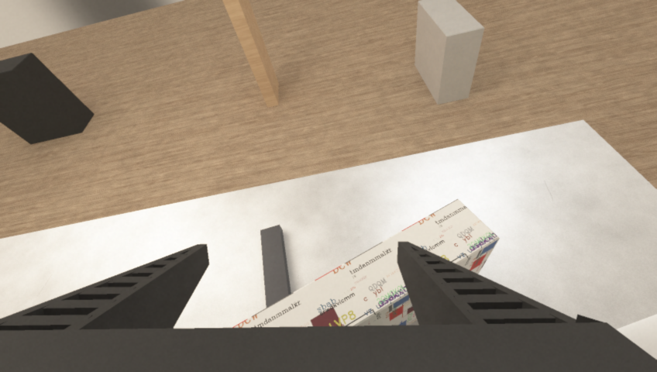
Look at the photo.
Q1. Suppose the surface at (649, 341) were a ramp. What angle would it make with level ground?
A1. 90 deg

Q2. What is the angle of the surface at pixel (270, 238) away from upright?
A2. 90 deg

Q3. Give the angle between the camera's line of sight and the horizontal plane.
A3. 51 deg

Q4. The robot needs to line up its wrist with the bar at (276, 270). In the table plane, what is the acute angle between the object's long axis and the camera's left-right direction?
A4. 77 deg

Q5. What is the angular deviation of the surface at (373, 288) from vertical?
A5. 90 deg

